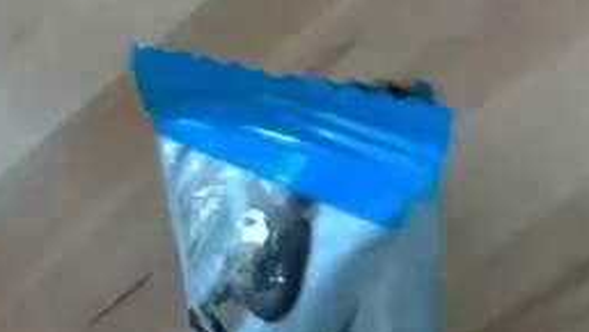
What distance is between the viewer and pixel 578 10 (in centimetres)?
9.0

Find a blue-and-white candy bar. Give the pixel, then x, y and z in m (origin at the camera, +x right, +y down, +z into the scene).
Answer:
[294,330], at (0.000, 0.018, 0.081)

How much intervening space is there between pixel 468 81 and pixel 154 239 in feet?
0.152

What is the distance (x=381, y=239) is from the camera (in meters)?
0.081

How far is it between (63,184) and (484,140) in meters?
0.056

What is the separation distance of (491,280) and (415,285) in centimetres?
2.1

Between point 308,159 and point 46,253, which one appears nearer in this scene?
point 308,159

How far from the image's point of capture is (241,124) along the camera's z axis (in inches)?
3.03

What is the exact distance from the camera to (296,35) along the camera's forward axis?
91mm

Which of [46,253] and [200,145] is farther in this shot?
[46,253]

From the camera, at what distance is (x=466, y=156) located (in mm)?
98

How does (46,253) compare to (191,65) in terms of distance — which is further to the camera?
(46,253)

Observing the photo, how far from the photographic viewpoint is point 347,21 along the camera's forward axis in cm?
9.1

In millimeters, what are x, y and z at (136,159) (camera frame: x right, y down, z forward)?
(-21, -1, 98)

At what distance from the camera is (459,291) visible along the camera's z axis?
10.6 centimetres

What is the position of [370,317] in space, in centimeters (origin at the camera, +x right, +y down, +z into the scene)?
(0.9, 1.8, 8.5)

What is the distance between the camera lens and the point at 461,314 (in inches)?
4.25
